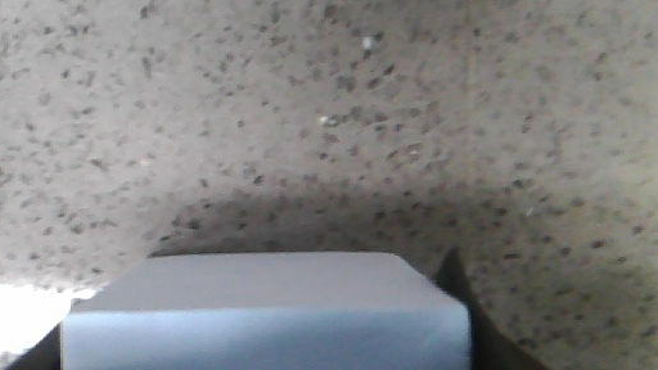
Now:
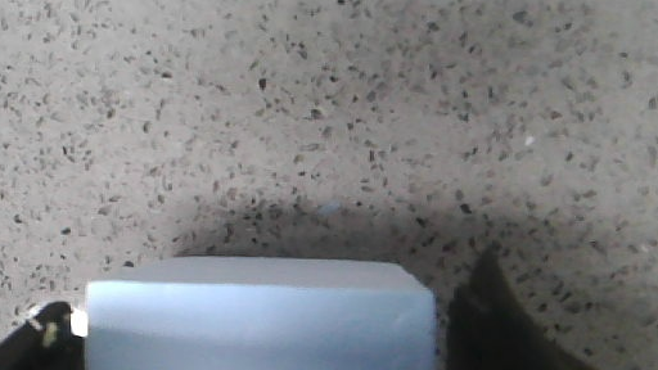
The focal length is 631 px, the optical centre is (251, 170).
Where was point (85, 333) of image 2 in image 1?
on the gripper
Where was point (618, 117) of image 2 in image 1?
[111, 31]
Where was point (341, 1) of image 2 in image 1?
out of view
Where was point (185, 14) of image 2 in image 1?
out of view
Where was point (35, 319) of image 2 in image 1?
on the gripper
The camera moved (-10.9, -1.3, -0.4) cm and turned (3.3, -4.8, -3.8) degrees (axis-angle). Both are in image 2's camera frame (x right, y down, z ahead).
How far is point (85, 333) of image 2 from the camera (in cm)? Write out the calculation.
Match in image 1: it moves with the camera, so can't triangulate
Estimated depth ≈ 11.0 cm
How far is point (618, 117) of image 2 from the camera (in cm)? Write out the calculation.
Match in image 1: (111, 31)
Lens distortion: small
Without the rotation = (111, 31) rotated by (-3.3, 4.8, 3.8) degrees = (175, 63)
Disparity in x = 175 − 618 = -443 px
Pixels from centre = 175 − 251 = -76 px
Depth = (focal length × move right − pixels from centre × move ahead) / disparity = (631 × (-10.9) − (-76) × (-0.4)) / (-443) = (-6877.9 − 30.4) / (-443) = -6908.3 / (-443) = 15.6 cm
